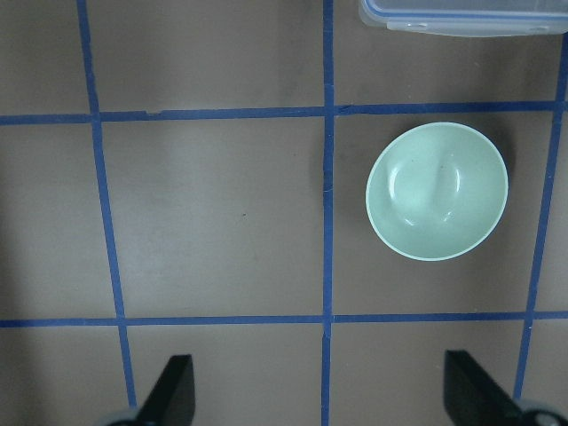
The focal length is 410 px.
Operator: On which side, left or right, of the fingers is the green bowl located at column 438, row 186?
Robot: right
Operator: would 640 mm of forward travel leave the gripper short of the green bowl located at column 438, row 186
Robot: no
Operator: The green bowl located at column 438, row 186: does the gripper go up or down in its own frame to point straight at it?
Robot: up
